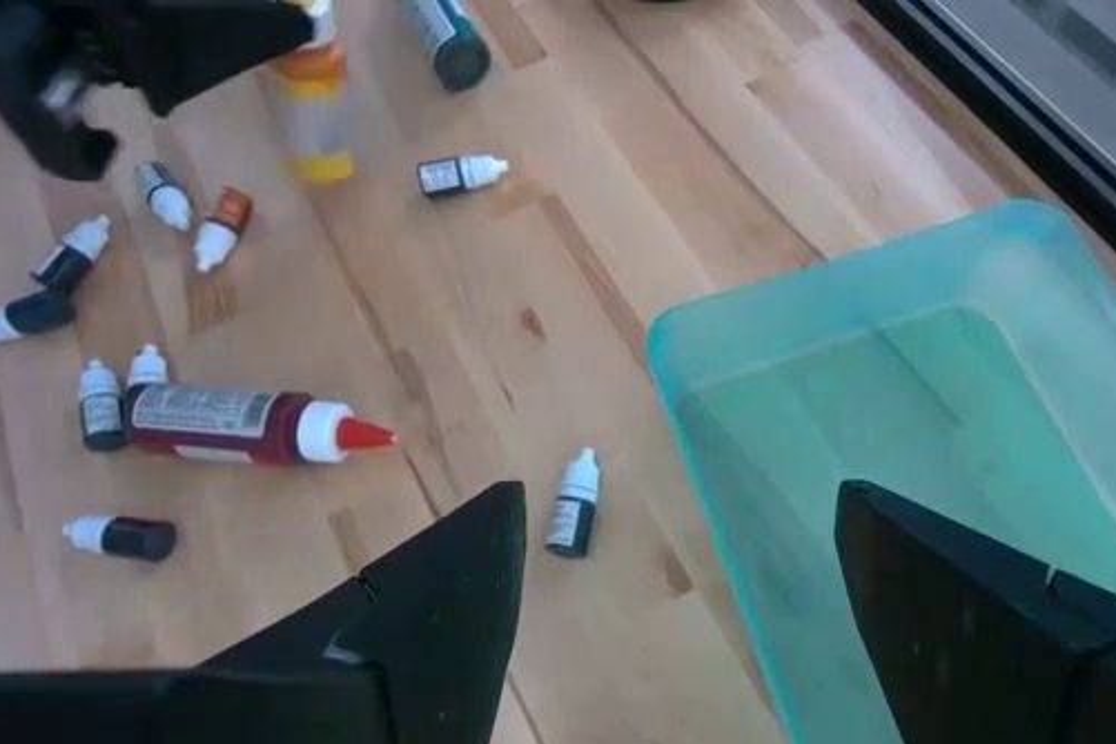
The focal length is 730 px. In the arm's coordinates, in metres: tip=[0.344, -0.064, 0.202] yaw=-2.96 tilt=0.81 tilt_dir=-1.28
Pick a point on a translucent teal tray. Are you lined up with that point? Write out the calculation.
Translucent teal tray: pixel (936, 368)
Going straight down, the gripper lands at: (715, 664)
Offset right in the image ~ 0.112 m
Offset up in the image ~ 0.136 m
Image right, in the arm's axes = (cos(yaw), sin(yaw)) = (cos(-2.96), sin(-2.96)) = (-0.984, -0.181)
Image up, in the arm's axes = (-sin(yaw), cos(yaw)) = (0.181, -0.984)
Move = offset right * image right + offset up * image up = 0.112 * (-0.984, -0.181) + 0.136 * (0.181, -0.984) = (-0.086, -0.154) m
New position = tip + move = (0.344, -0.064) + (-0.086, -0.154) = (0.258, -0.218) m
Length of the move = sqrt((-0.086)**2 + (-0.154)**2) = 0.176 m
Lined up (within 0.02 m)? 0.176 >= 0.02, so no
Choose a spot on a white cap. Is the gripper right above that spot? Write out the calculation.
White cap: pixel (324, 413)
Going straight down, the gripper lands at: (715, 664)
Offset right in the image ~ -0.172 m
Offset up in the image ~ 0.105 m
Image right, in the arm's axes = (cos(yaw), sin(yaw)) = (cos(-2.96), sin(-2.96)) = (-0.984, -0.181)
Image up, in the arm's axes = (-sin(yaw), cos(yaw)) = (0.181, -0.984)
Move = offset right * image right + offset up * image up = -0.172 * (-0.984, -0.181) + 0.105 * (0.181, -0.984) = (0.188, -0.072) m
New position = tip + move = (0.344, -0.064) + (0.188, -0.072) = (0.532, -0.136) m
Length of the move = sqrt(0.188**2 + (-0.072)**2) = 0.201 m
Lined up (within 0.02 m)? 0.201 >= 0.02, so no
